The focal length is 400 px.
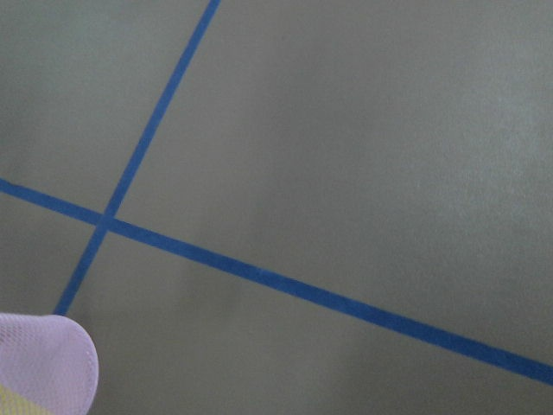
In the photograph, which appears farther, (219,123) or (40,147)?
(40,147)

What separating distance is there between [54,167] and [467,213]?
1.012 feet

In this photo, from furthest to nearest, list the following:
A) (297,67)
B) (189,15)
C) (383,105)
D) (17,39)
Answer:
(17,39)
(189,15)
(297,67)
(383,105)

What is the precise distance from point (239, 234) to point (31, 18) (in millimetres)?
311

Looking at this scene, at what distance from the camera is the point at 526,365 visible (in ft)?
0.72

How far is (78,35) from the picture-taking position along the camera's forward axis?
0.36 metres

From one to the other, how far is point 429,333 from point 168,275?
0.560 feet

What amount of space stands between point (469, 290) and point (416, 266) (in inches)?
1.26

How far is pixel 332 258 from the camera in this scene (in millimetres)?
257

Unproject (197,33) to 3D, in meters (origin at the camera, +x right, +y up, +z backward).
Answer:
(-0.067, 0.147, -0.338)

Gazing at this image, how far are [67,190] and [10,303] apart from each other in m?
0.09

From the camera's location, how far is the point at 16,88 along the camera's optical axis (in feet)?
1.17

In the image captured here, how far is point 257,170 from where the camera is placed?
0.29 m

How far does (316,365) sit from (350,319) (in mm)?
34

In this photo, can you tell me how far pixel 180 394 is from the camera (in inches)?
9.71

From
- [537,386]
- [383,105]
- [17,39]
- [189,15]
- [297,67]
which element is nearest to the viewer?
[537,386]

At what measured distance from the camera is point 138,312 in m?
0.27

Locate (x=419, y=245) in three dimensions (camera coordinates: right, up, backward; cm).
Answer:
(9.0, -2.5, -25.0)

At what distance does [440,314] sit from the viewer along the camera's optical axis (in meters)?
0.23

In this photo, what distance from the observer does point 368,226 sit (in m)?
0.26

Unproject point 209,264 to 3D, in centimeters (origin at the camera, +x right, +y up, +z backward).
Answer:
(-4.5, -4.0, -27.0)

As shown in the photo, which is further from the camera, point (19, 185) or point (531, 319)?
point (19, 185)

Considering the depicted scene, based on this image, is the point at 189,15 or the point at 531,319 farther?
the point at 189,15
